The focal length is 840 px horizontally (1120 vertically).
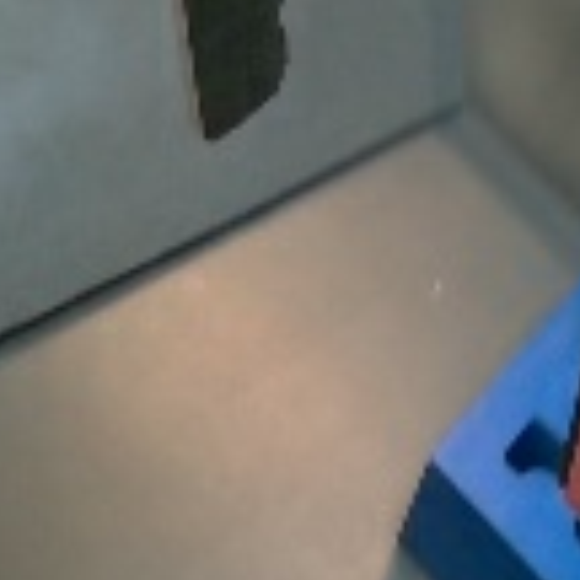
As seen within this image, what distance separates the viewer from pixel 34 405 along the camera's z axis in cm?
38.9

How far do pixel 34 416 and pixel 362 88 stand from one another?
0.864ft

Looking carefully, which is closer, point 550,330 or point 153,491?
point 153,491

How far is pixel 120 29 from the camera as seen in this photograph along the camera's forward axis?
446 millimetres

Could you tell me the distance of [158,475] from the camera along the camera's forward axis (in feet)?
1.25

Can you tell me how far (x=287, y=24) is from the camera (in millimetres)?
509

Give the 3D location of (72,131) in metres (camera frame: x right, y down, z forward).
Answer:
(-0.105, -0.057, 0.427)

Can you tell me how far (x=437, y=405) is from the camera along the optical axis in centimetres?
43.9

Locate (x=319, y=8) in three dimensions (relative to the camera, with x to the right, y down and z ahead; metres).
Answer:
(0.019, -0.127, 0.524)

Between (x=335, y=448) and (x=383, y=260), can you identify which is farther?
(x=383, y=260)

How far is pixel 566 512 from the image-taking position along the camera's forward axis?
349 millimetres

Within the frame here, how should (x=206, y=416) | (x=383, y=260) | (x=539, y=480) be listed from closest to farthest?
(x=539, y=480) < (x=206, y=416) < (x=383, y=260)

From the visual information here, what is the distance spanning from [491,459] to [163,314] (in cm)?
17.7

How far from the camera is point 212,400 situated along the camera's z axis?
41.1cm

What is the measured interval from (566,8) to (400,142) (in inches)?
4.89

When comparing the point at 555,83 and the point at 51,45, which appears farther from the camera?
the point at 555,83

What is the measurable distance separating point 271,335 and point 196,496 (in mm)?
89

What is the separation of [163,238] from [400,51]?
20.3 cm

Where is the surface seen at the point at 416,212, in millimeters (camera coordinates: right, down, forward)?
(79, -36, 525)

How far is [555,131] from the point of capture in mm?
560

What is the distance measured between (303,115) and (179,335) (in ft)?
0.46

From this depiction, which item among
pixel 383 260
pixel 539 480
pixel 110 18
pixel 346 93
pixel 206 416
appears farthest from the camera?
pixel 346 93

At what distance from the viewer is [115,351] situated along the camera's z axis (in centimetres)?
41.6
